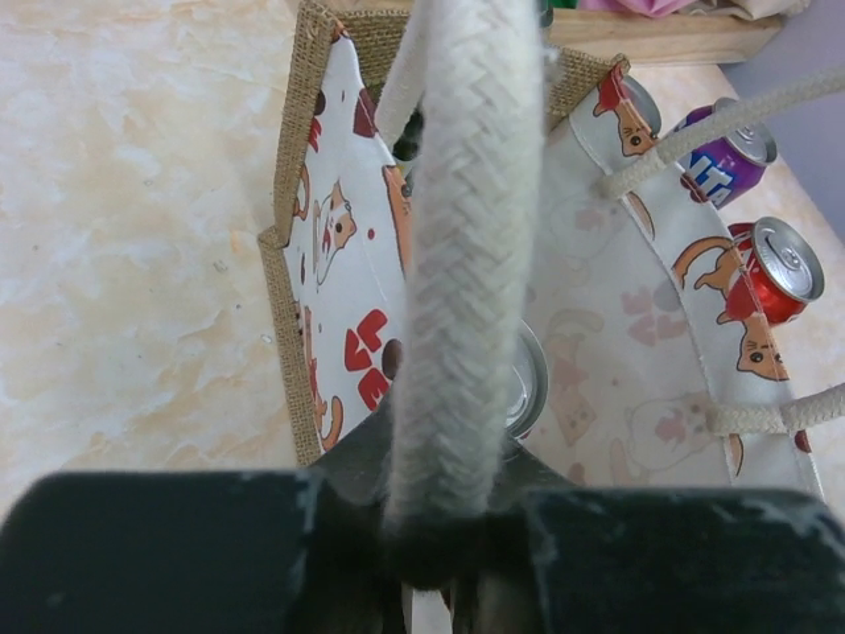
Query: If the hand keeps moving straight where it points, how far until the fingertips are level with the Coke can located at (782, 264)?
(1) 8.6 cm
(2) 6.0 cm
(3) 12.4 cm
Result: (3)
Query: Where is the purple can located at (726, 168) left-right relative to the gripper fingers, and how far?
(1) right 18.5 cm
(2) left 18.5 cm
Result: (1)
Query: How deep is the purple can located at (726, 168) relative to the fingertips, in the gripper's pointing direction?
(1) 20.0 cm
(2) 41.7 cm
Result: (1)
